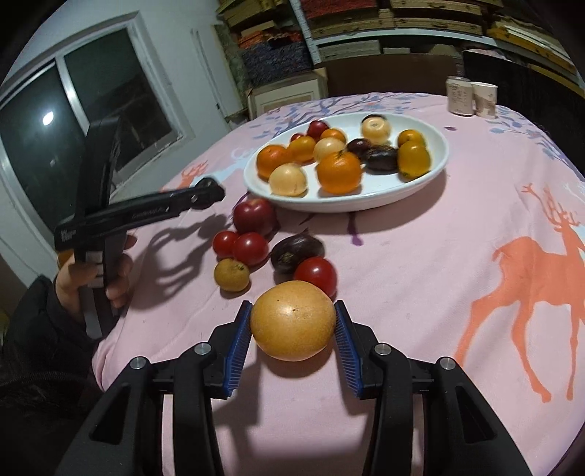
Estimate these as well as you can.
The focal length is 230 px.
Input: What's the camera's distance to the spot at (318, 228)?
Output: around 20.2 cm
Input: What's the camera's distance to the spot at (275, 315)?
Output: around 10.0 cm
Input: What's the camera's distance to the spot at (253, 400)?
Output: around 11.3 cm
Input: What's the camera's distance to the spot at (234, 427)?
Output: around 10.1 cm
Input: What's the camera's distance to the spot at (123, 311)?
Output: around 19.1 cm
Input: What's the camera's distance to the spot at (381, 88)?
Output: around 100.5 cm
